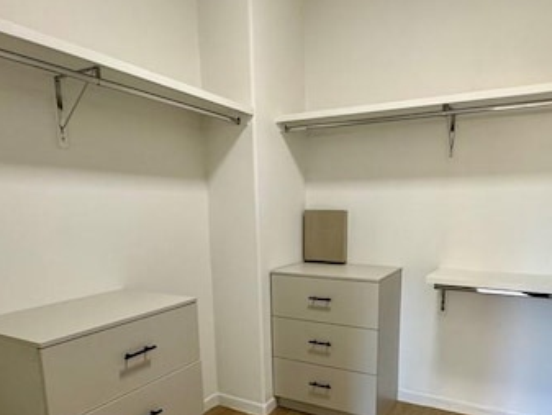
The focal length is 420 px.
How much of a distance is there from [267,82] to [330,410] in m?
1.84

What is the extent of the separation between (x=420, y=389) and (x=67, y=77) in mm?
2364

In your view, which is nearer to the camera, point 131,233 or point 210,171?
point 131,233

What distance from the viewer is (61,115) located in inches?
70.2

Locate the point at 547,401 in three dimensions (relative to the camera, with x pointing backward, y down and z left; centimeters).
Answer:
(-200, 103, -145)

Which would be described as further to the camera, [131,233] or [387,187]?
[387,187]

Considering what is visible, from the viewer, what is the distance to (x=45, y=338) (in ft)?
4.02

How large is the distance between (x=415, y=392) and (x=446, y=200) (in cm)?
116

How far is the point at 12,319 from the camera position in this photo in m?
1.47

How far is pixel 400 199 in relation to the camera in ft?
8.02

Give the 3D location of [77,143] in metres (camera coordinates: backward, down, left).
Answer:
(-1.85, -0.23, 0.79)

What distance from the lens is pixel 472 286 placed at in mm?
1882

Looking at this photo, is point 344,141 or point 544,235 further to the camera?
point 344,141

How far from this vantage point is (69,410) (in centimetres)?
125

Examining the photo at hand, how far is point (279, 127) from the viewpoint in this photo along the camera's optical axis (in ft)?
8.19

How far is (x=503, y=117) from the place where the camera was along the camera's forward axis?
2.17 meters

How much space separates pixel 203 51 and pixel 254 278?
126 centimetres

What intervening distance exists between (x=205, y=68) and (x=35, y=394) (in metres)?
1.86

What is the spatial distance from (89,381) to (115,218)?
83cm

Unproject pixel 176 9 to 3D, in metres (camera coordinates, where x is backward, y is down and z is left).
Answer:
(-2.40, -0.97, 0.49)

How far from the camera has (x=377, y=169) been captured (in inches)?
99.4
